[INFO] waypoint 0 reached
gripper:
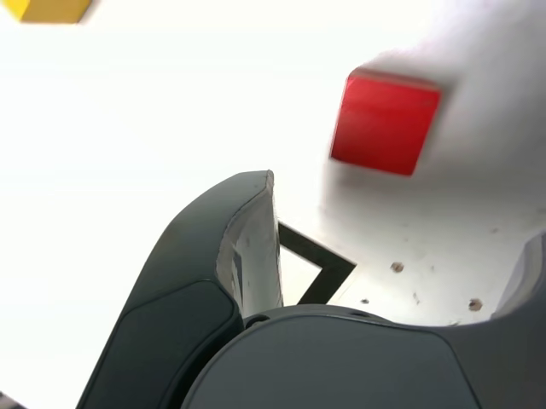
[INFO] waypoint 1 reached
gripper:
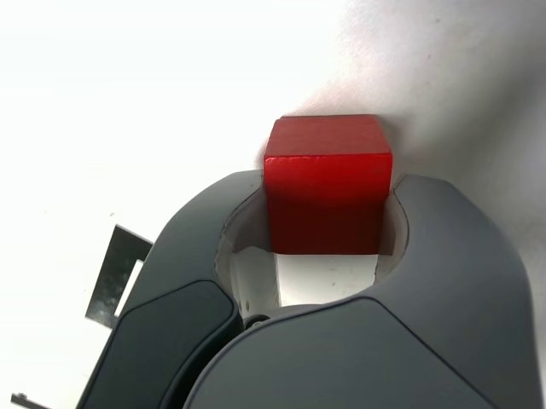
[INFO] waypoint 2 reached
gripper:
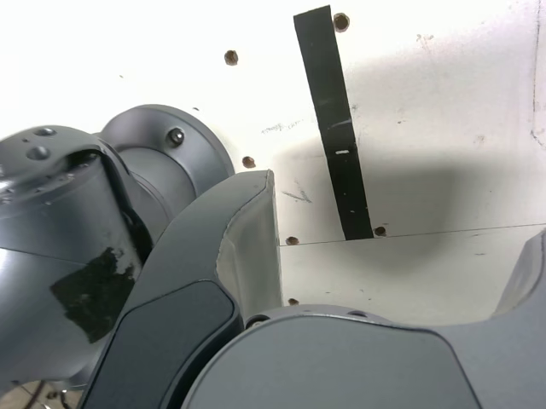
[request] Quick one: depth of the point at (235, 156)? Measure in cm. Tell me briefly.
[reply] 22.7 cm.
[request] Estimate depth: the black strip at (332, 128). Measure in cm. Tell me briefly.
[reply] 20.3 cm.
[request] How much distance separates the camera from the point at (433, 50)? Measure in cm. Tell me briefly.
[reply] 17.0 cm or so.
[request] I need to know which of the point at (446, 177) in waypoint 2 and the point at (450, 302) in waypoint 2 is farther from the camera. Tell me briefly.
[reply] It would be the point at (450, 302) in waypoint 2.
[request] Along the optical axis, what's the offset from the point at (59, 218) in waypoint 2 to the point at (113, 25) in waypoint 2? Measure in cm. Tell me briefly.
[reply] 6.9 cm more distance.
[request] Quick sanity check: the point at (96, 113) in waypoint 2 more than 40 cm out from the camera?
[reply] no
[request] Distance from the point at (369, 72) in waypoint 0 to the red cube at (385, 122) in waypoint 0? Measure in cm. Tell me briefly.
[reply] Somewhere around 4.5 cm.
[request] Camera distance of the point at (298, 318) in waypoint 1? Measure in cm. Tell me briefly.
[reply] Approximately 6.1 cm.
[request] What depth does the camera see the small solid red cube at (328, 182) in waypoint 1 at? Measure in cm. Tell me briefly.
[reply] About 10.4 cm from the camera.
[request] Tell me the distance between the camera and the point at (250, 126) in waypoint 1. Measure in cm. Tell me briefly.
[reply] The depth is 14.6 cm.
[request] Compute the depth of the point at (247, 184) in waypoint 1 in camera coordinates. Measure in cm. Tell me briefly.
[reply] Depth: 11.2 cm.
